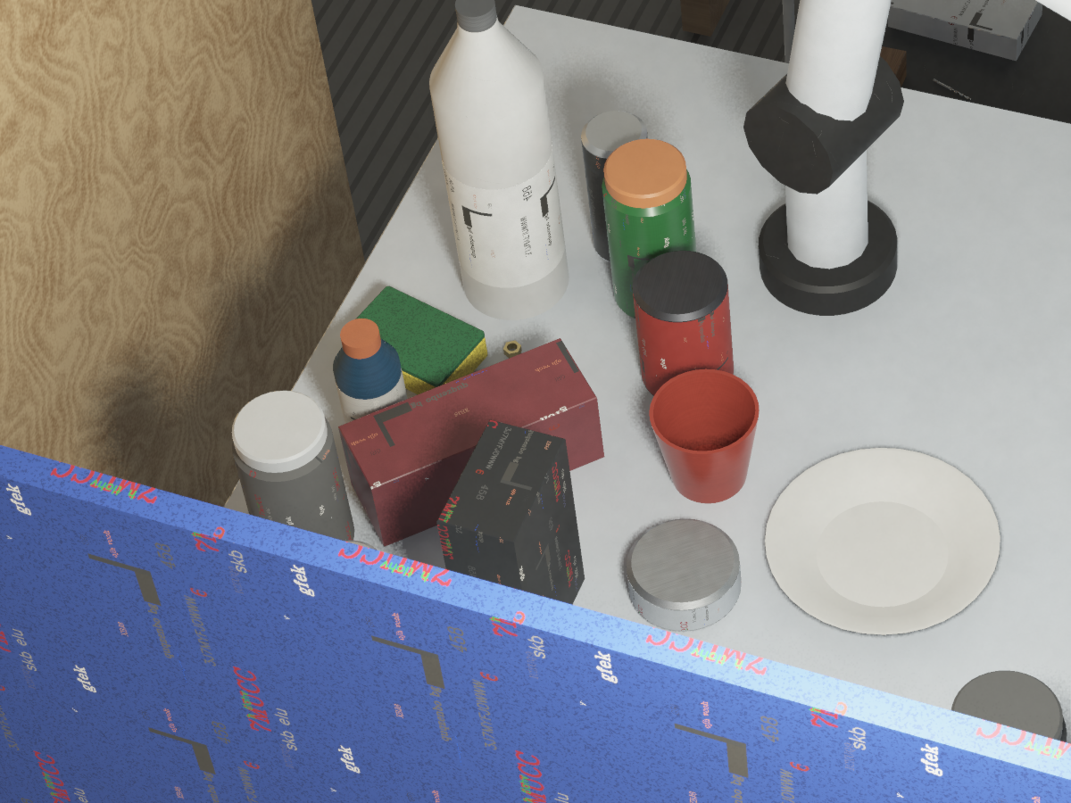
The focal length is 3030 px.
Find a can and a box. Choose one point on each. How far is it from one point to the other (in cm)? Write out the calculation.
Can: at (684, 575), depth ≈ 225.2 cm
Box: at (446, 426), depth ≈ 231.4 cm
Difference in the image plane ≈ 21.0 cm
Depth difference = 231.4 − 225.2 = 6.2 cm
Distance = √(difference in the image plane² + depth difference²) = √(21.0² + 6.2²) = 21.9 cm
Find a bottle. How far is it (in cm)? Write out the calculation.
Position in the image: (499, 167)
Edges: (442, 166), (552, 151)
Apparent span = √((552 − 442)² + (166 − 151)²) = 111 px
Actual span ≈ 8.6 cm
Distance from the camera = focal length × actual span / apparent span = 3030 × 8.6 / 111 = 234.8 cm
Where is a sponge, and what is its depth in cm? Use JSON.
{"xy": [426, 340], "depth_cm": 243.2}
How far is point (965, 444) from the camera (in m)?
2.350
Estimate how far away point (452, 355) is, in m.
2.419
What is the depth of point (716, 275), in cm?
233.9
